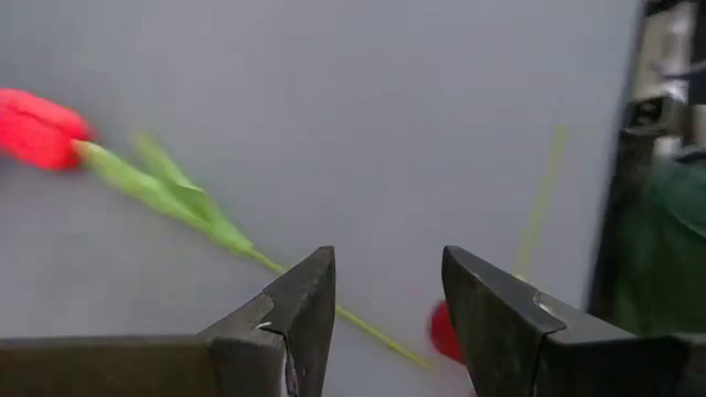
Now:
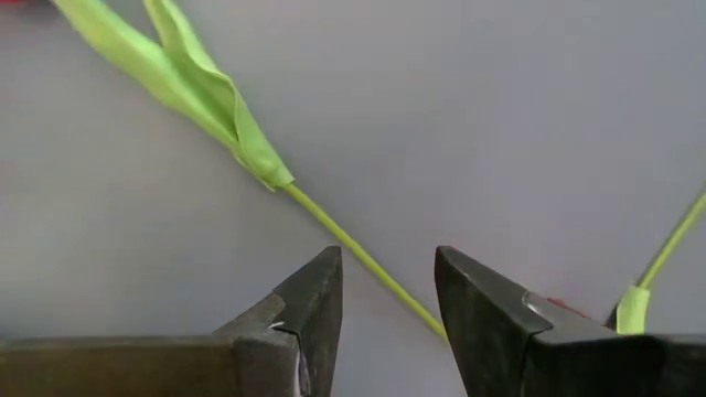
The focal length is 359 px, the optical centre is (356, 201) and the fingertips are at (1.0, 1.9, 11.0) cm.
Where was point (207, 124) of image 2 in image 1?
[189, 218]
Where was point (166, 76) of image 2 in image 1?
[160, 195]
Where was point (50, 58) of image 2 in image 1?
[85, 198]
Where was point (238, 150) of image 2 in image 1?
[211, 231]
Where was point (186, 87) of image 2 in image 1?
[174, 199]
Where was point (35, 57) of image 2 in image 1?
[76, 199]
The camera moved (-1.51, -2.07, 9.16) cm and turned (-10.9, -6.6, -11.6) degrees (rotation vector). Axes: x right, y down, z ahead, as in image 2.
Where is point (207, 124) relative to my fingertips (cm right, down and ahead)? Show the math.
Match in image 1: (189, 218)
Lens distortion: small
Corrected for the turn = (189, 218) rotated by (10.9, 6.6, 11.6) degrees = (241, 121)
Disparity in x = 241 - 207 = 34 px
Pixels from centre = 241 - 356 = -115 px
Depth = (focal length · move right - pixels from centre · move ahead) / disparity = (359 · (-1.51) - (-115) · 9.16) / 34 = (-542.09 - (-1053.4)) / 34 = 511.31 / 34 = 15.0 cm
Right of the camera = (x - centre x) · depth / focal length = (207 - 356) · 15.0 / 359 = -6.2 cm
Down from the camera = (y - centre y) · depth / focal length = (124 - 201) · 15.0 / 359 = -3.2 cm
From the fingertips = (right, down, depth) - fingertips = (-6.2, -3.2, 15.0) - (1.0, 1.9, 11.0) = (-7.2, -5.1, 4.0) cm
Would closing now pinch that exact spot? no
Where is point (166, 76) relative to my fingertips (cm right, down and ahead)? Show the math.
Match in image 1: (160, 195)
Lens distortion: small
Corrected for the turn = (160, 195) rotated by (10.9, 6.6, 11.6) degrees = (217, 93)
Disparity in x = 217 - 166 = 51 px
Pixels from centre = 217 - 356 = -139 px
Depth = (focal length · move right - pixels from centre · move ahead) / disparity = (359 · (-1.51) - (-139) · 9.16) / 51 = (-542.09 - (-1273.24)) / 51 = 731.15 / 51 = 14.3 cm
Right of the camera ≈ -7.7 cm
Down from the camera ≈ -5.1 cm
From the fingertips = (right, down, depth) - fingertips = (-7.7, -5.1, 14.3) - (1.0, 1.9, 11.0) = (-8.7, -7.0, 3.3) cm
Would closing now pinch that exact spot? no
